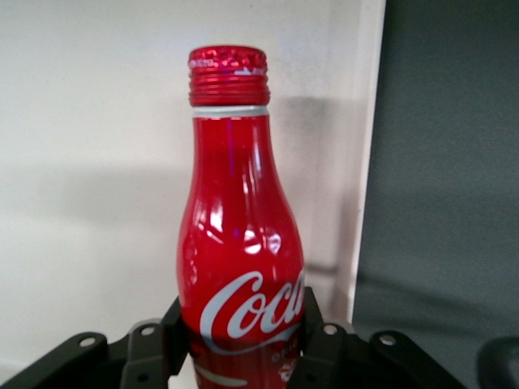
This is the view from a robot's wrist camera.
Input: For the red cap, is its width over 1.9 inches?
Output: Nope
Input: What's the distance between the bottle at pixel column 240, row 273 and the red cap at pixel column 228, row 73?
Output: Approx. 2.4 inches
